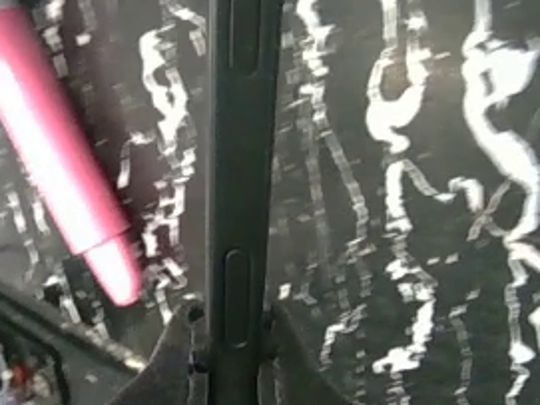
The vector from the phone seen at (242, 32) to point (174, 400) has a length of 4.5 cm.
The vector from point (28, 320) to point (353, 312) has a length of 34.9 cm.
The vector from point (317, 226) to point (40, 126) has a length of 16.9 cm.
The vector from point (495, 326) to point (138, 244) has a length of 21.6 cm.
Given point (174, 400) and point (495, 326), the farther one from the lens is point (495, 326).
The camera is separated from point (40, 126) by 40.2 cm.
The distance between the lens and the phone seen at (242, 32) is 8.8 cm.
Between point (138, 244) and point (28, 320), the one that comes first in depth is point (138, 244).
